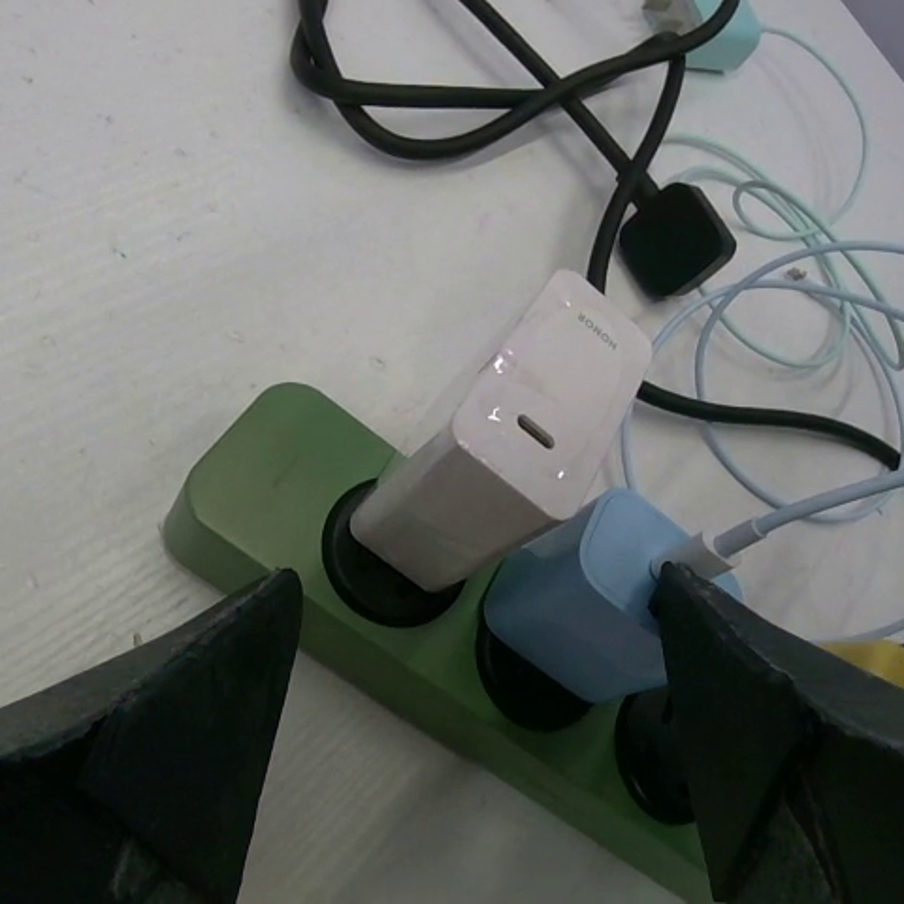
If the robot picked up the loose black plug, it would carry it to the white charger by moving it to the left in the frame.
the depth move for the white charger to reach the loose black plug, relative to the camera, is farther
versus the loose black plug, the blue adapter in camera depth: closer
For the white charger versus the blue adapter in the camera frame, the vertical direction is up.
